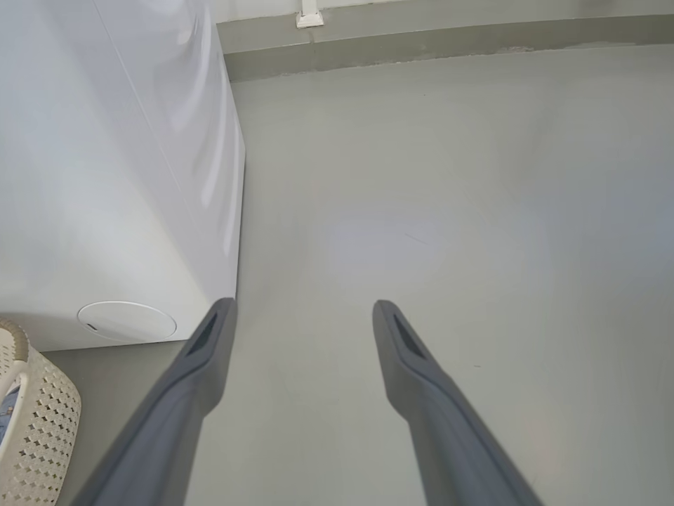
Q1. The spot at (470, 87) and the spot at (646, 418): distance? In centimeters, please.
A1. 68.2

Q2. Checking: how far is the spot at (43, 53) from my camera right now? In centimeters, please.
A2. 15.1

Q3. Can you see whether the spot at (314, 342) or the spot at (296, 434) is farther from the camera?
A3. spot at (314, 342)

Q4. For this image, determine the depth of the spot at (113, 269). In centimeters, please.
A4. 29.3

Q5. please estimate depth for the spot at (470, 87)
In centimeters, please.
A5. 79.5

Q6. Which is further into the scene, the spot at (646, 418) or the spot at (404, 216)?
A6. spot at (404, 216)

